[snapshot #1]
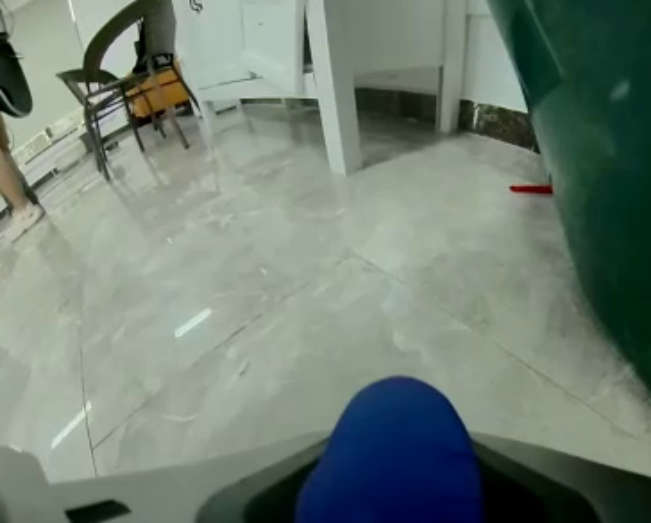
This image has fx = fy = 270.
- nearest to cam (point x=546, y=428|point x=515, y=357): point x=546, y=428
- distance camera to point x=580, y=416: 13.8 cm
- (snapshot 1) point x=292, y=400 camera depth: 23.1 cm
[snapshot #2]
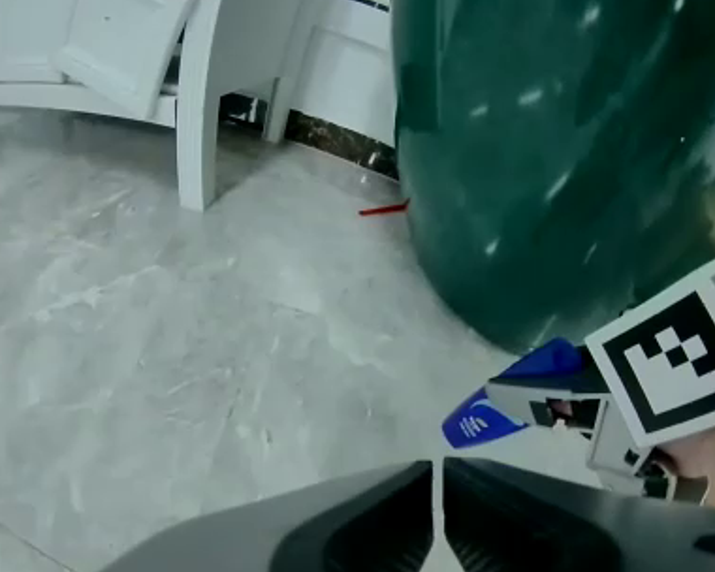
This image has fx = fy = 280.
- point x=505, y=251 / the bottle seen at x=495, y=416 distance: 20.9 cm
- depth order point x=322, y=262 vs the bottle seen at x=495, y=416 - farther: point x=322, y=262
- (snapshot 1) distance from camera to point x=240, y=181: 66.1 cm
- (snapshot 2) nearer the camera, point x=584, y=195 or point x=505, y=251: point x=584, y=195
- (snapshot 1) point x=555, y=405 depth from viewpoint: 15.4 cm
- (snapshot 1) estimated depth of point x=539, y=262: 27.9 cm
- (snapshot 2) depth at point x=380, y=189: 82.1 cm
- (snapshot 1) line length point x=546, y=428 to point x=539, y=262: 22.0 cm
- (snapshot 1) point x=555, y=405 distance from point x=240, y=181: 71.3 cm
